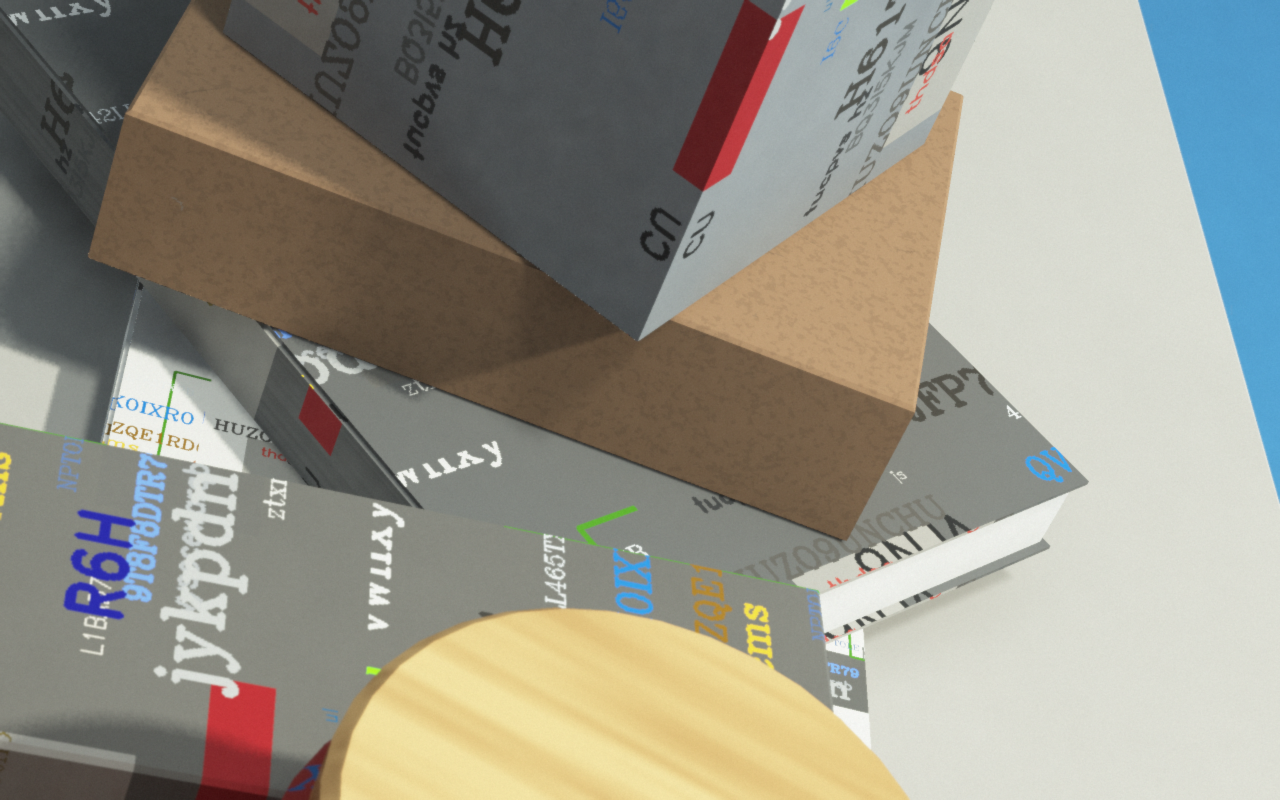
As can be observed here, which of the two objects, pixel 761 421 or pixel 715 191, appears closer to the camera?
pixel 715 191

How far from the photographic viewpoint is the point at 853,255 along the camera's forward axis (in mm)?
566

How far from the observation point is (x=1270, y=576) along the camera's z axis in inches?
25.74

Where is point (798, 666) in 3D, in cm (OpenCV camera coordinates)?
(2.5, 4.2, 44.9)

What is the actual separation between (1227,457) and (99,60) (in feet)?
0.93

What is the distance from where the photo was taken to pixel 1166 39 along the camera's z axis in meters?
2.12

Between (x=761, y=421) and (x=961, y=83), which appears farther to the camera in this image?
(x=961, y=83)

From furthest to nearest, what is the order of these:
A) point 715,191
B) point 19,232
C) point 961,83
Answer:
point 961,83 → point 19,232 → point 715,191

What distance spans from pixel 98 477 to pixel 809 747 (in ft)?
0.43

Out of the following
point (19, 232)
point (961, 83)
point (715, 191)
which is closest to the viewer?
point (715, 191)

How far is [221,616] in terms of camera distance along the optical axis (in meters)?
0.42

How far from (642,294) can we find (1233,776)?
0.18 m

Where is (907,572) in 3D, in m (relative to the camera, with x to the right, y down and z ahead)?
(0.054, 0.035, 0.575)

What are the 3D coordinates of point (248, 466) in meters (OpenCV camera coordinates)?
(-0.076, 0.013, 0.552)

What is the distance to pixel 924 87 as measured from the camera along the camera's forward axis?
576mm

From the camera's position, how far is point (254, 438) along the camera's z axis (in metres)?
0.56

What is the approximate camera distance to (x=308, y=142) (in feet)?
1.76

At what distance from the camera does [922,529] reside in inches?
22.47

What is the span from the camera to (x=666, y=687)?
355mm

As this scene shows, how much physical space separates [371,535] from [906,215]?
182 mm

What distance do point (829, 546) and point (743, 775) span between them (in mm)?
211

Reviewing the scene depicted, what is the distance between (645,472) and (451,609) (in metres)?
0.13
